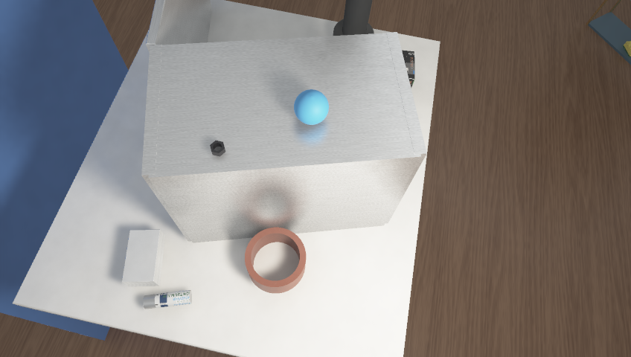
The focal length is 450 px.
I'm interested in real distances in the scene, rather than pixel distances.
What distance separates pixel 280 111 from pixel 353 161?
113 millimetres

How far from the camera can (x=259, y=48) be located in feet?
1.999

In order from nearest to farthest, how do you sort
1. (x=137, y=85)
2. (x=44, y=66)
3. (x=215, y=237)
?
(x=215, y=237) → (x=137, y=85) → (x=44, y=66)

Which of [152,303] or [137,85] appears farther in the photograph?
[137,85]

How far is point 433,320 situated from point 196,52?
1.372 m

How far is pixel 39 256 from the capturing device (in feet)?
2.384

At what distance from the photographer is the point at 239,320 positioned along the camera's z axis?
0.698 meters

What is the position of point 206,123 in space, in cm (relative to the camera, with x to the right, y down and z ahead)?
(-13.5, -6.9, 55.5)

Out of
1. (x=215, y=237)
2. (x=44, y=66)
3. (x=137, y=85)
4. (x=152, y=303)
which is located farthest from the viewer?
(x=44, y=66)

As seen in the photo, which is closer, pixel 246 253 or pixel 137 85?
pixel 246 253

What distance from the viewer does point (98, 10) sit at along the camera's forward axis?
2.203 meters

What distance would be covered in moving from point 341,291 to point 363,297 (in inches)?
1.41

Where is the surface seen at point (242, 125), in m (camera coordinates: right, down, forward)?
(-0.090, -0.066, 0.556)

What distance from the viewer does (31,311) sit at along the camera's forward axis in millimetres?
1113

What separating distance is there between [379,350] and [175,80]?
49.3cm

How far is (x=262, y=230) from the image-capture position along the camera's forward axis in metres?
0.728

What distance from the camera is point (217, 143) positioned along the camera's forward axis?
536 mm

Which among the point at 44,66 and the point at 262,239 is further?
the point at 44,66

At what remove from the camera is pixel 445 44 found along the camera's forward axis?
220.4 cm

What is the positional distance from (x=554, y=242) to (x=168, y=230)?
1.588m

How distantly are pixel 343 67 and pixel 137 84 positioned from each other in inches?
18.88

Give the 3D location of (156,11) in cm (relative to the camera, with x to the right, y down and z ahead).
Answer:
(-22.4, -23.6, 63.0)

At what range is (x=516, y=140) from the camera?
1979 millimetres
